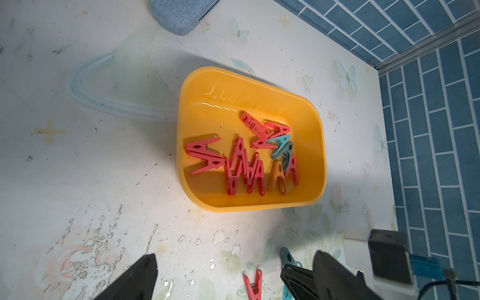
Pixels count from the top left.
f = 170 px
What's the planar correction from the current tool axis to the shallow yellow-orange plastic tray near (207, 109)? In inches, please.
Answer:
The in-plane displacement from the gripper axis to the shallow yellow-orange plastic tray near (207, 109) amounts to 1.7 inches left and 1.3 inches up.
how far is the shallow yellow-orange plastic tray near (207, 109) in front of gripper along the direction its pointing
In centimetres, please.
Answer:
The shallow yellow-orange plastic tray near (207, 109) is 20.8 centimetres ahead.
